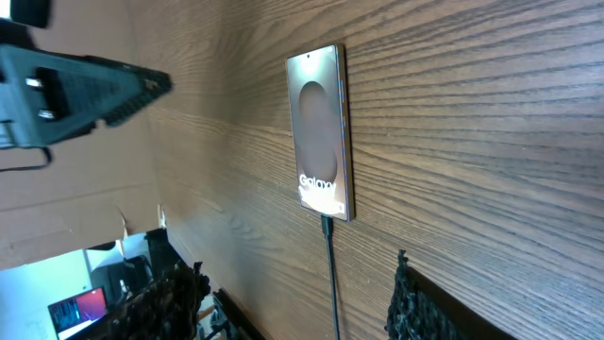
Could you tell me how far apart the point at (x=288, y=200) and the point at (x=477, y=242) really are?
[A] 149 mm
[B] 326 mm
[C] 221 mm
=> C
Could you tell me how far apart the point at (x=349, y=35) and the point at (x=17, y=315) really are?
[A] 2104 mm
[B] 4278 mm
[C] 1035 mm
=> B
Could you tell me how far apart the point at (x=528, y=154) and the point at (x=58, y=185) really are?
[A] 303 mm
[B] 986 mm
[C] 547 mm
=> B
Out of the point at (x=349, y=35) and the point at (x=528, y=154), which one is the farther away?
[A] the point at (x=528, y=154)
[B] the point at (x=349, y=35)
=> B
Depth of the point at (x=477, y=242) from the viewer?
[A] 208 mm
[B] 111 mm
=> A
If you measured from the camera, would the point at (x=278, y=166) or the point at (x=58, y=185) be closer?
[A] the point at (x=278, y=166)
[B] the point at (x=58, y=185)
=> A
Which is farther away in this picture, the point at (x=17, y=315) or the point at (x=288, y=200)?
[A] the point at (x=17, y=315)
[B] the point at (x=288, y=200)
=> A
